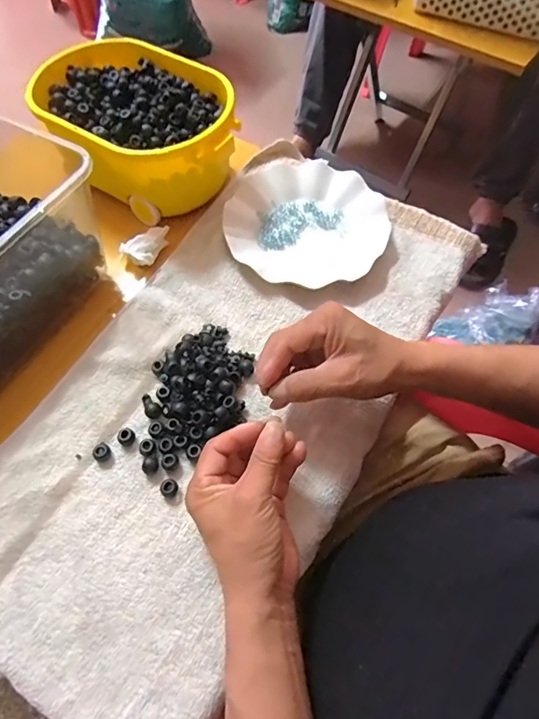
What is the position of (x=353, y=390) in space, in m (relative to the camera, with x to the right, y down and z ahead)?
(0.064, 0.024, 0.348)

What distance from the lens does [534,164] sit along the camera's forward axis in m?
1.230

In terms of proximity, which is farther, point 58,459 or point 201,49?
point 201,49

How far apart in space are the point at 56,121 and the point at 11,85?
1.793 m

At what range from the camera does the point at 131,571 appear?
362 millimetres

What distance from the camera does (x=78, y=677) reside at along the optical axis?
327 mm

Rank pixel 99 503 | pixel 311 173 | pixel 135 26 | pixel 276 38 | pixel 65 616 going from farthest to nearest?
pixel 276 38 → pixel 135 26 → pixel 311 173 → pixel 99 503 → pixel 65 616

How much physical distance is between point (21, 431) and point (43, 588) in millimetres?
142

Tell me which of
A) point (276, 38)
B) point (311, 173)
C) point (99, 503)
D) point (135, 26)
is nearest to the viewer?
point (99, 503)

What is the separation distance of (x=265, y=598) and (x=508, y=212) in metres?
1.268

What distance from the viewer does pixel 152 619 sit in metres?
0.345

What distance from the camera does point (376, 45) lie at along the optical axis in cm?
116.8

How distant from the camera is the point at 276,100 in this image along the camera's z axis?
1.726 m

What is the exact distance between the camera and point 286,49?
1.693 metres

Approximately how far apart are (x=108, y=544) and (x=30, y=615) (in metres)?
0.075

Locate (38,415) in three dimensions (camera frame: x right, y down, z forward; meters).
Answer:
(-0.221, 0.054, 0.429)

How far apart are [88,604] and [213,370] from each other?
22.0cm

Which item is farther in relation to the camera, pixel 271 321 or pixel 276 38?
pixel 276 38

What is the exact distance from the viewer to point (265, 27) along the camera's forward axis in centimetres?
173.5

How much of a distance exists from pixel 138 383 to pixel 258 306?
150mm

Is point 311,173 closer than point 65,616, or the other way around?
point 65,616

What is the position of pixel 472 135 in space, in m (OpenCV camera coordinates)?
(0.534, -0.588, 1.229)

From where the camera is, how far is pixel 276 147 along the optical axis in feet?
1.967
